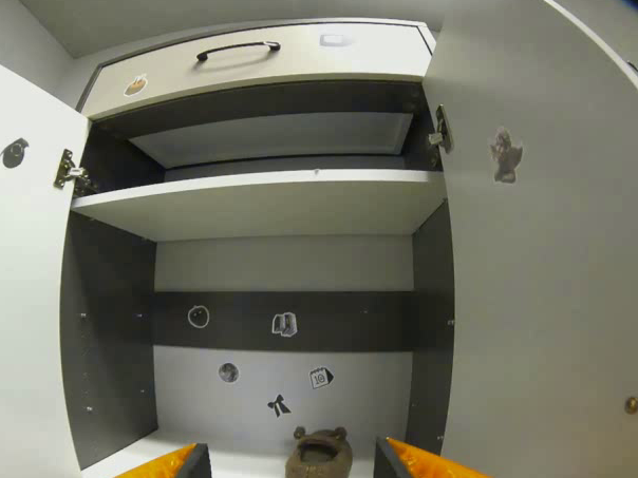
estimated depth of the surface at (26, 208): 27 centimetres
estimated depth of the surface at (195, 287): 61 centimetres
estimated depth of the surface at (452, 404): 28 centimetres
